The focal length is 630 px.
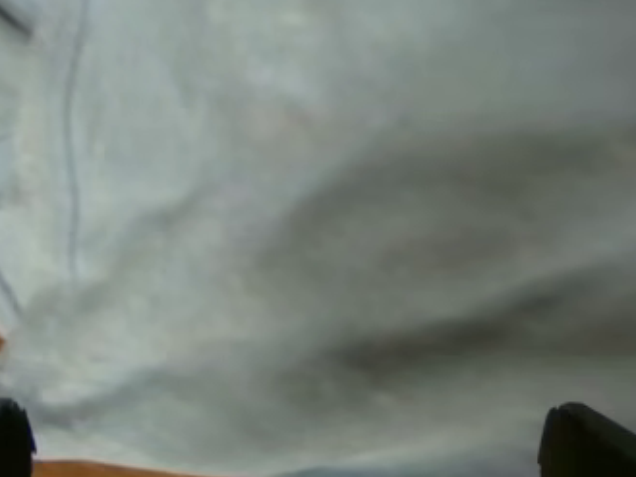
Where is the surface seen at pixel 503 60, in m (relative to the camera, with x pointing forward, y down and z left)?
(0.162, -0.046, -0.048)

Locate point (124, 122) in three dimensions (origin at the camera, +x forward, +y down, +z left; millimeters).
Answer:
(202, -38, 64)

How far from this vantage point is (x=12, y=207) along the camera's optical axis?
22.7 centimetres

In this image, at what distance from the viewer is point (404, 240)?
0.18 metres

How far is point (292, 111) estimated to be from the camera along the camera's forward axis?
0.602 feet

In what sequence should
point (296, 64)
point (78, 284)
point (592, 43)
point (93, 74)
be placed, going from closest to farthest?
point (592, 43) → point (296, 64) → point (93, 74) → point (78, 284)

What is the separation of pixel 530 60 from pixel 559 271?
5.7cm

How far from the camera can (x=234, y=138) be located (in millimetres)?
191

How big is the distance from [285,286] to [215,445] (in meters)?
0.07

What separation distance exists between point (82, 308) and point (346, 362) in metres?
0.10

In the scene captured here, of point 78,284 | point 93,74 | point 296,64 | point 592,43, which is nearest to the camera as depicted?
point 592,43

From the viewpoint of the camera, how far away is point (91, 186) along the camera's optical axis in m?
0.21

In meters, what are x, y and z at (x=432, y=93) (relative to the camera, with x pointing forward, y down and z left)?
(0.170, -0.039, -0.031)

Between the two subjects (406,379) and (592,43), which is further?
(406,379)

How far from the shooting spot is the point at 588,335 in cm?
17.6

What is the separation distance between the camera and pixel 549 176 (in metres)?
0.17

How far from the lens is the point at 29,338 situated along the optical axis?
0.793 feet

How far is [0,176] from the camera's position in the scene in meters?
0.23

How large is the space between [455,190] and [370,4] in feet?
0.18

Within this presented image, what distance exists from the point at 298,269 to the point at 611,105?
0.10 m

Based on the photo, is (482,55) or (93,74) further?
(93,74)

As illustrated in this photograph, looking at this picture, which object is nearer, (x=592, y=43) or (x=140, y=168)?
(x=592, y=43)
